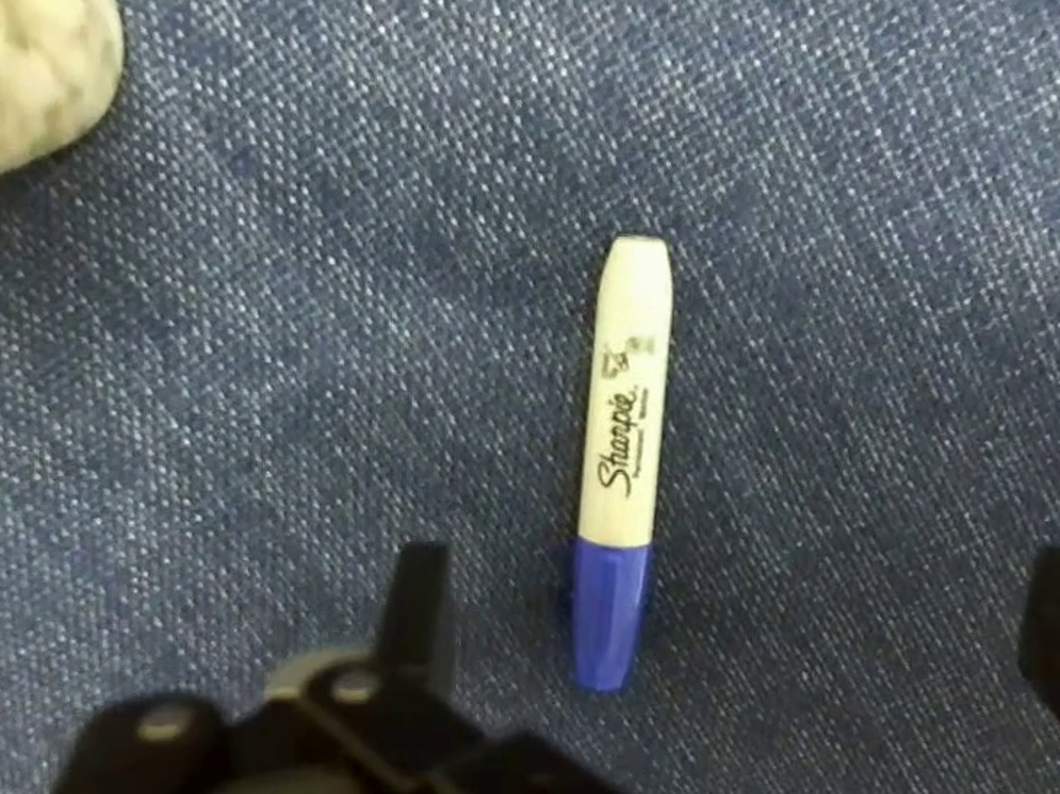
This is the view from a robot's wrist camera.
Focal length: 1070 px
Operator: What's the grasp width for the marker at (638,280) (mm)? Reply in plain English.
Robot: The true width of the marker at (638,280) is 20 mm.
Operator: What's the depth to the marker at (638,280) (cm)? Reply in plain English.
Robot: The distance between the lens and the marker at (638,280) is 27.8 cm.
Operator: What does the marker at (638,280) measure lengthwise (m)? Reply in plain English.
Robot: Physically, the marker at (638,280) is about 0.135 m in length.
